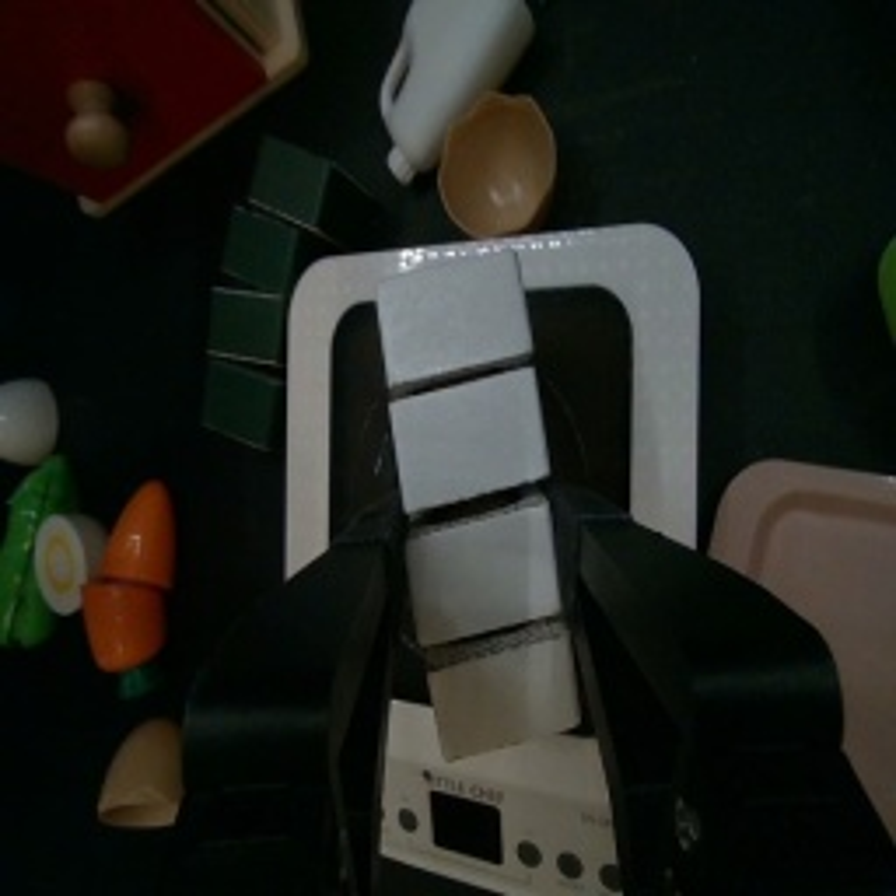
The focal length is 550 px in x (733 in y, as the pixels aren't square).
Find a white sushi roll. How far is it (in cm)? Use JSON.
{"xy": [467, 456], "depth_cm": 13.1}
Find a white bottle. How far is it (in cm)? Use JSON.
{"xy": [456, 64], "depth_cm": 21.2}
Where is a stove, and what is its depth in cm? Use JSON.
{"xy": [337, 421], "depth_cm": 23.1}
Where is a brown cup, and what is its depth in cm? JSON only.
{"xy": [498, 159], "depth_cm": 21.9}
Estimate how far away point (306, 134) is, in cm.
27.3
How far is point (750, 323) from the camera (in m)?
0.198
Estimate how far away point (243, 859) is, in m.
0.066
